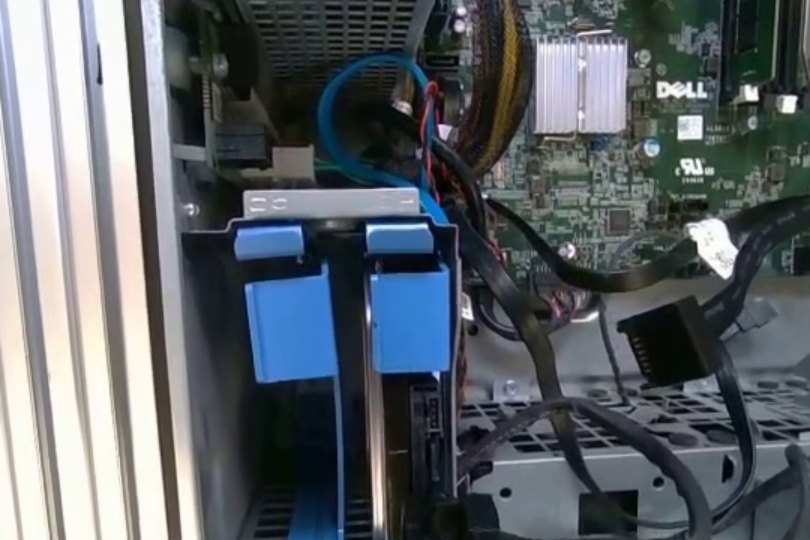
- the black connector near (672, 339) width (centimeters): 1.4
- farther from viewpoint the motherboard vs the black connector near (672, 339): motherboard
